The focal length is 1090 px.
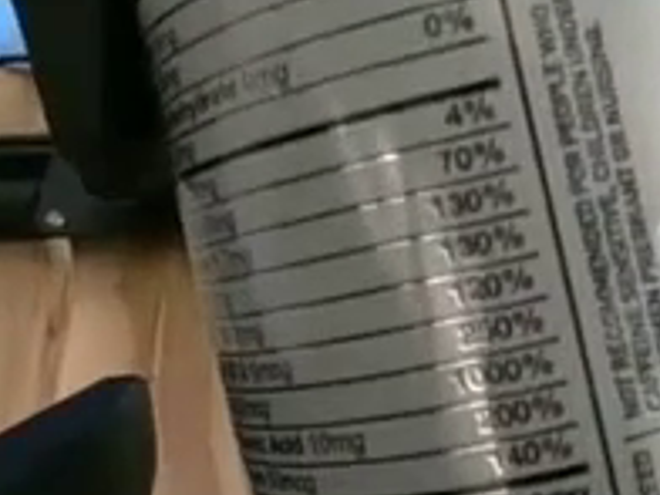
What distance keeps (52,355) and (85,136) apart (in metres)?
0.457

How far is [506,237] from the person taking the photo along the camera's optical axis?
72 millimetres

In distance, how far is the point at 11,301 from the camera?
56.5 centimetres

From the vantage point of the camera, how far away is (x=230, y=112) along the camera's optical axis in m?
0.080

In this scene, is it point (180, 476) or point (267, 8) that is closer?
point (267, 8)

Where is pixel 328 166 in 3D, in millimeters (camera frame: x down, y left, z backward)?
(-6, 0, -75)

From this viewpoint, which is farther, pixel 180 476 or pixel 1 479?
pixel 180 476

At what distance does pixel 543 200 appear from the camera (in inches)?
2.82

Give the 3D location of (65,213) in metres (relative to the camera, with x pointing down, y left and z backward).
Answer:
(-0.018, 0.134, -0.588)

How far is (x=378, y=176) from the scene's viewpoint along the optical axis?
7.4cm

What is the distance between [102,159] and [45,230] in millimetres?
503

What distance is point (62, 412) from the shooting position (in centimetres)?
9.9

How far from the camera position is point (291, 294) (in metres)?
0.079

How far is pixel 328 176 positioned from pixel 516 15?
0.66 inches

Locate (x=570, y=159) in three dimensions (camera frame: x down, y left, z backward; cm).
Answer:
(-0.6, -1.6, -7.2)

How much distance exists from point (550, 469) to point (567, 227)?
16mm

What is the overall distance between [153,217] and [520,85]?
1.795 feet

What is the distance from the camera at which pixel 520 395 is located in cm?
7.2

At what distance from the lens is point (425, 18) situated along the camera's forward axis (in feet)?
0.235
